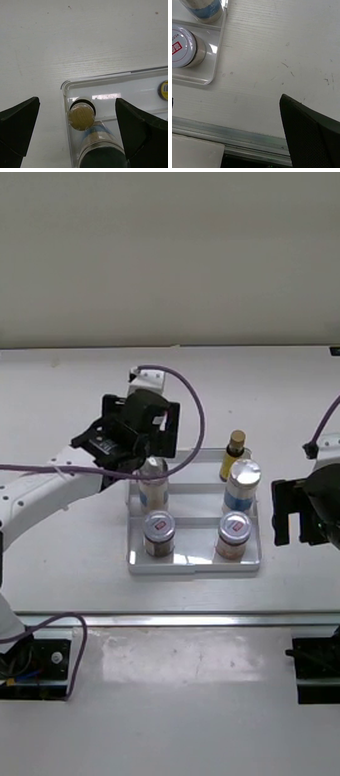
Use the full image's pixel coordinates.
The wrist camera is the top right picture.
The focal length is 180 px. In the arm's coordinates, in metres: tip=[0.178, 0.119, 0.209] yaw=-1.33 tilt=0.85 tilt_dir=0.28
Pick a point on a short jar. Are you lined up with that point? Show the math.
Short jar: at (174, 47)
Going straight down, the gripper lands at: (234, 82)
Gap right in the picture ≈ -0.081 m
Gap up in the picture ≈ 0.054 m
Picture right, in the arm's axes = (cos(yaw), sin(yaw)) = (cos(-1.33), sin(-1.33)) = (0.238, -0.971)
Picture up, in the arm's axes = (-sin(yaw), cos(yaw)) = (0.971, 0.238)
Move = gap right * picture right + gap up * picture up = -0.081 * (0.238, -0.971) + 0.054 * (0.971, 0.238) = (0.033, 0.092) m
Target = tip + move = (0.178, 0.119) + (0.033, 0.092) = (0.211, 0.211) m
Distance to move = sqrt(0.033^2 + 0.092^2) = 0.098 m
Lined up (within 0.02 m)? 0.098 >= 0.02, so no
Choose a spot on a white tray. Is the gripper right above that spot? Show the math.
White tray: at (214, 64)
Going straight down, the gripper lands at: (234, 82)
Gap right in the picture ≈ -0.035 m
Gap up in the picture ≈ 0.033 m
Picture right, in the arm's axes = (cos(yaw), sin(yaw)) = (cos(-1.33), sin(-1.33)) = (0.238, -0.971)
Picture up, in the arm's axes = (-sin(yaw), cos(yaw)) = (0.971, 0.238)
Move = gap right * picture right + gap up * picture up = -0.035 * (0.238, -0.971) + 0.033 * (0.971, 0.238) = (0.024, 0.042) m
Target = tip + move = (0.178, 0.119) + (0.024, 0.042) = (0.202, 0.161) m
Distance to move = sqrt(0.024^2 + 0.042^2) = 0.048 m
Lined up (within 0.02 m)? 0.048 >= 0.02, so no
